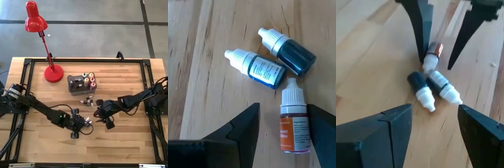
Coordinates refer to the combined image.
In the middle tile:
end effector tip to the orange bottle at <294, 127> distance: 0.020 metres
